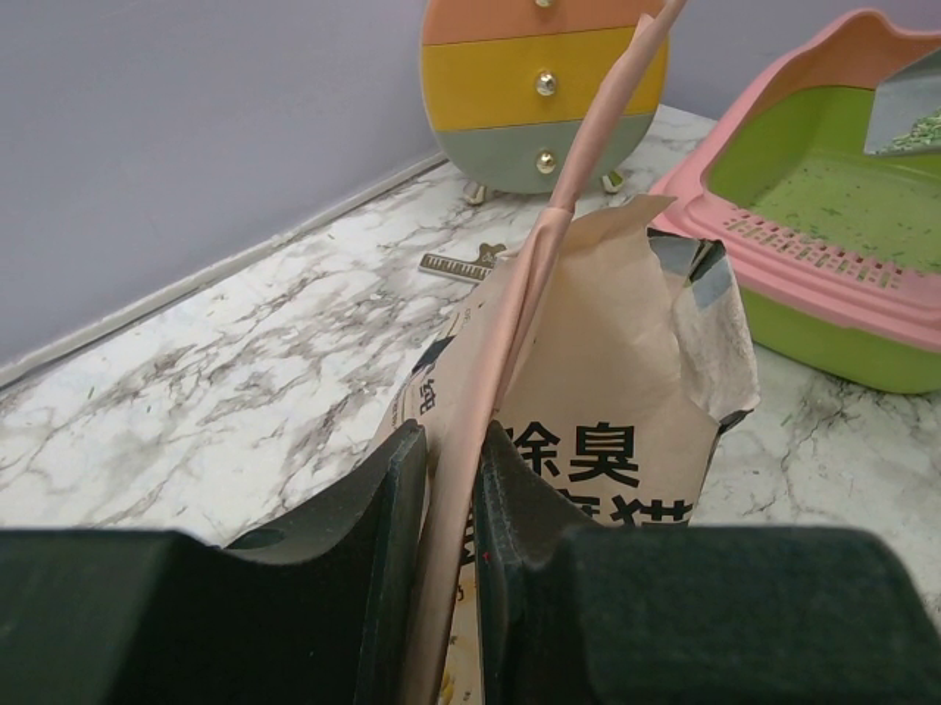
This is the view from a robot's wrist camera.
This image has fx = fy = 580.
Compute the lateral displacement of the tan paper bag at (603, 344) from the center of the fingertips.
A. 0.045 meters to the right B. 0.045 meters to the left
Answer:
A. 0.045 meters to the right
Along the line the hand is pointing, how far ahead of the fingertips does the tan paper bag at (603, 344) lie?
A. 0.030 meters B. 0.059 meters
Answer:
A. 0.030 meters
